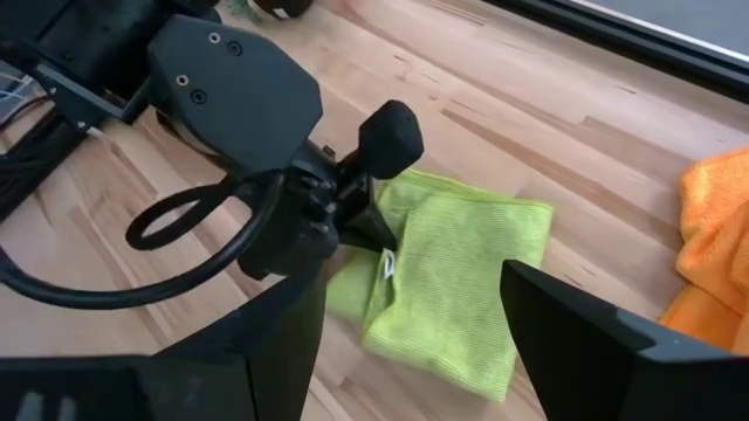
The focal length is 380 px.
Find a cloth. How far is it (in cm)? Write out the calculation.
Location: (430, 313)
Endpoints: (411, 364), (458, 184)
Span in the image = sqrt((458 - 411)^2 + (364 - 184)^2) = 186 px
True span: about 16.0 cm
Distance from the camera = focal length * true span / span in the image = 380 * 16.0 / 186 = 32.7 cm
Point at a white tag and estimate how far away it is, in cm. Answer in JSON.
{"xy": [389, 273], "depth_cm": 33.1}
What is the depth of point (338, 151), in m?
0.402
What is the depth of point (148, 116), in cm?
50.3
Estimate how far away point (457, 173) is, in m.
0.359
